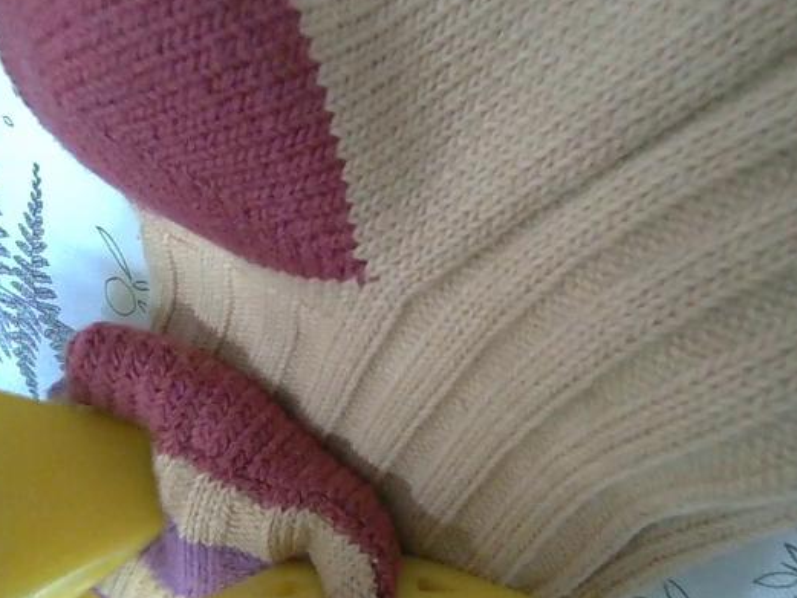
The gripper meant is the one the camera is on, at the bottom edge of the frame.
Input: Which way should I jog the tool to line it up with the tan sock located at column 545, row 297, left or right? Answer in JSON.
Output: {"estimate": "right"}
